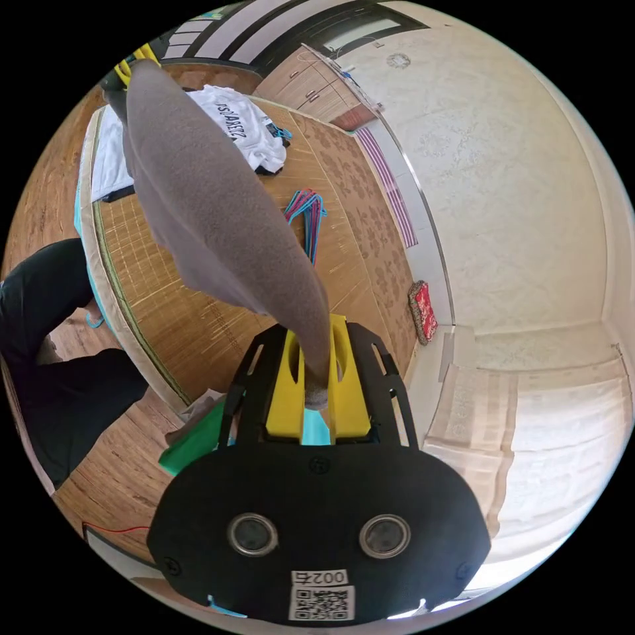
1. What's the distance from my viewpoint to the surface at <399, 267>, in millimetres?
1545mm
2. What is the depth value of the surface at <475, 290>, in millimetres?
1538mm
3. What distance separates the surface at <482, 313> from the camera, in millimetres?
1596mm
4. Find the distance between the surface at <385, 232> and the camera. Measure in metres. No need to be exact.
1.38m
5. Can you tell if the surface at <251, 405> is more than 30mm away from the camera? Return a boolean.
true
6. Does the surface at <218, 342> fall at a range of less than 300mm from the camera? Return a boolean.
false
